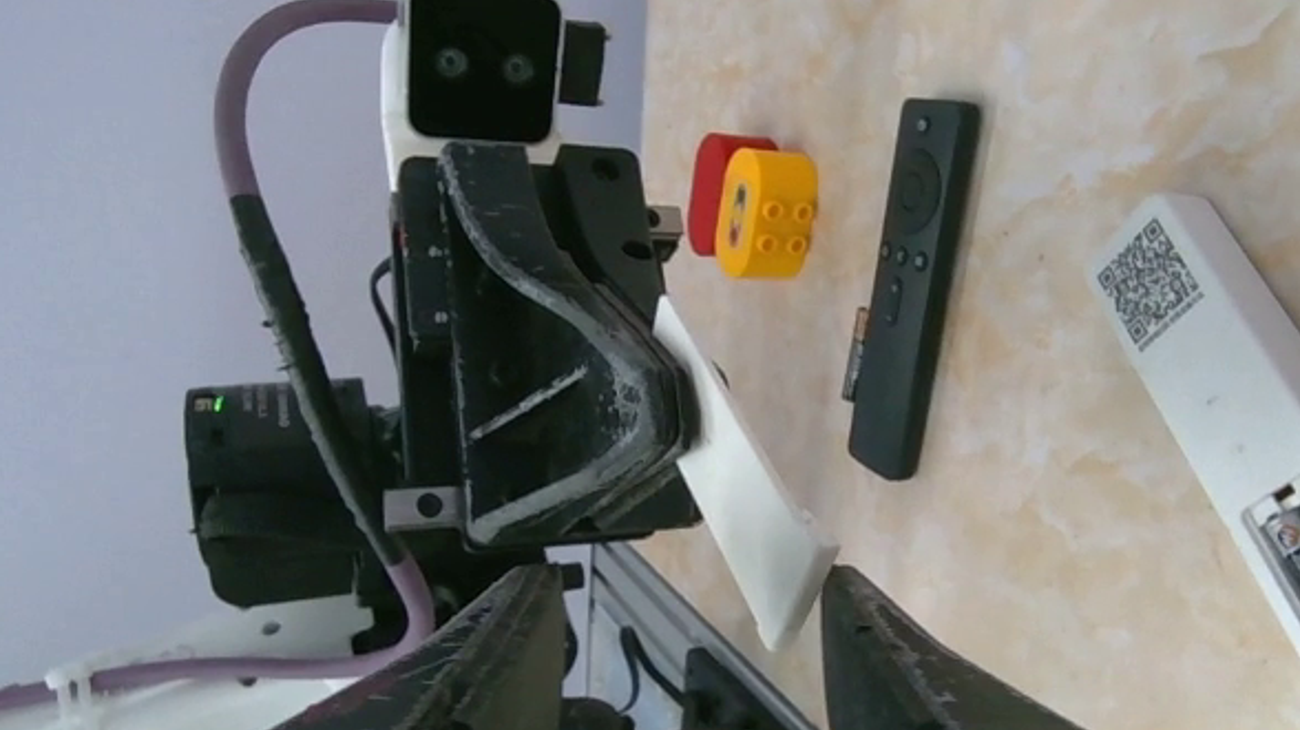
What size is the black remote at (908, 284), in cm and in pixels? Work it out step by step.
Actual size: about 14.9 cm
Opposite edges: (873, 472), (943, 100)
Size in the image = sqrt((943 - 873)^2 + (472 - 100)^2) = 379 px
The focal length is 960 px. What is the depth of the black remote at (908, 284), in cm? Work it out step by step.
Distance = focal length * actual size / size in the image = 960 * 14.9 / 379 = 37.7 cm
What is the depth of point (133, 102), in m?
0.58
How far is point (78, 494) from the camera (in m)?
0.62
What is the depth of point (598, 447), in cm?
17.7
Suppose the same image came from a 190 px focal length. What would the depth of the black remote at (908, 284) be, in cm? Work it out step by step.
Distance = focal length * actual size / size in the image = 190 * 14.9 / 379 = 7.5 cm
